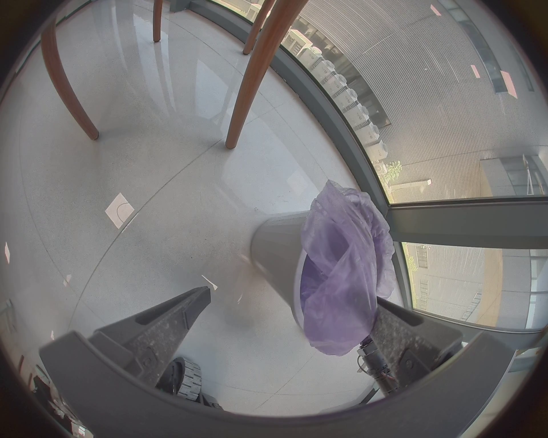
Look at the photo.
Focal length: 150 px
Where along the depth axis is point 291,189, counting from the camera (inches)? approximately 16.7 inches
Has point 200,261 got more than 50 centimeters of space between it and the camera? no
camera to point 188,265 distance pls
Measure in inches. approximately 12.0 inches
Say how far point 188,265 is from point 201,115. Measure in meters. approximately 0.375 meters
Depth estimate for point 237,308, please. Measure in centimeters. approximately 35.3 centimeters
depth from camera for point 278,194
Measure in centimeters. approximately 40.5 centimeters
